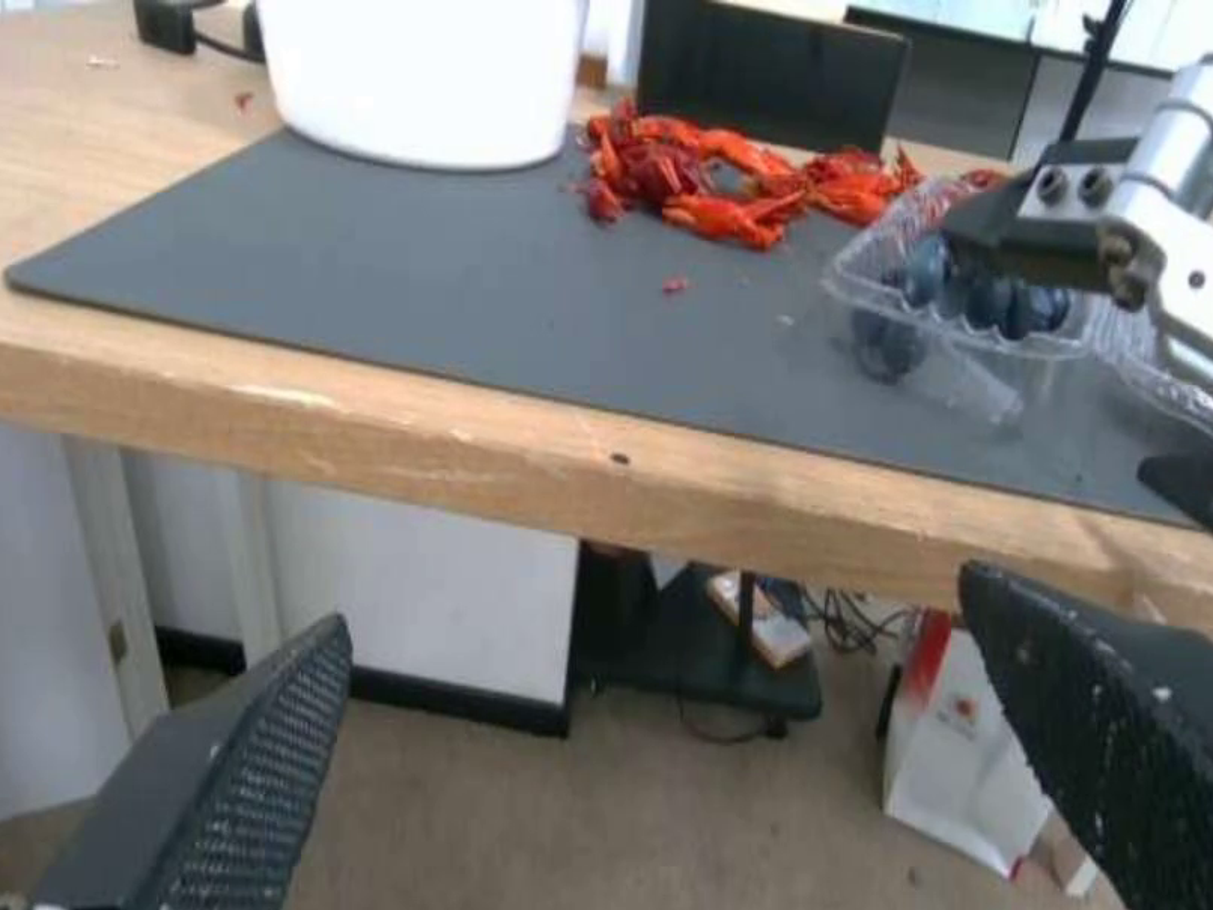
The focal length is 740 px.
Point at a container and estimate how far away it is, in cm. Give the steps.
Location: (437, 84)
Endpoints: (273, 84), (574, 84)
Apparent span = 574 - 273 = 301 px
Real span ≈ 18.2 cm
Depth = focal length * real span / apparent span = 740 * 18.2 / 301 = 44.7 cm
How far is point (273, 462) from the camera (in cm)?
24.1
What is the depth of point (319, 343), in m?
0.26
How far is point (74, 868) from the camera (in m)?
0.07
